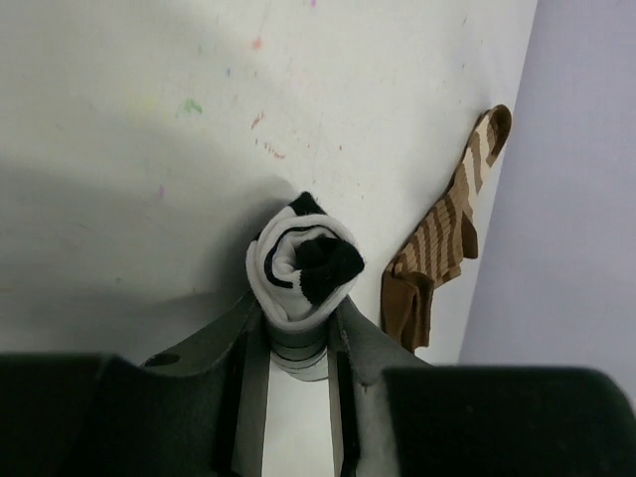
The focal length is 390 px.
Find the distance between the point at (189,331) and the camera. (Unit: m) 0.142 m
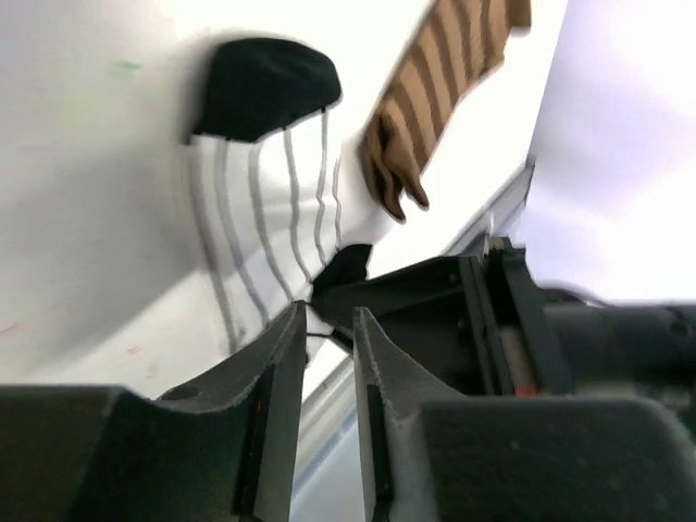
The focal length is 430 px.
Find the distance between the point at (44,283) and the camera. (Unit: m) 0.119 m
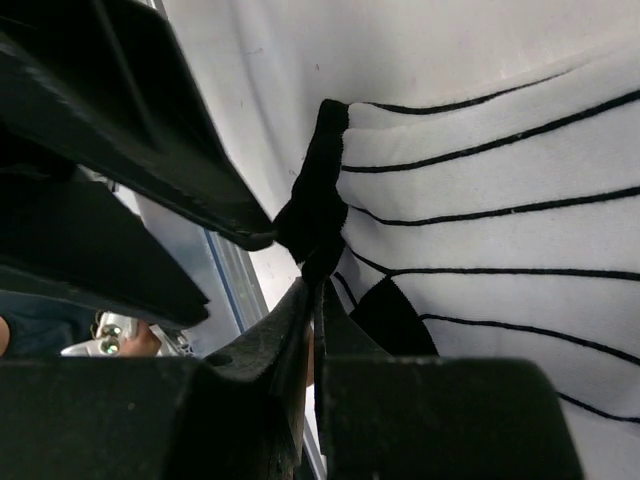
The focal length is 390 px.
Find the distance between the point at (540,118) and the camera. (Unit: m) 0.086 m
